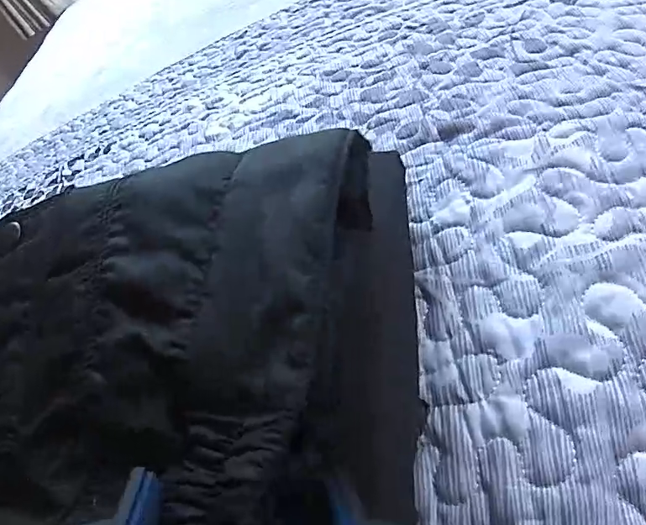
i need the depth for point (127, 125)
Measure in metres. 0.542
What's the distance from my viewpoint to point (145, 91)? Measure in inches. 24.0
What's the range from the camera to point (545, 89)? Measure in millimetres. 264
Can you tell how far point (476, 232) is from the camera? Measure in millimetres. 221
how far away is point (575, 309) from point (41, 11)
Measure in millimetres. 2353
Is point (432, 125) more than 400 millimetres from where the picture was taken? no
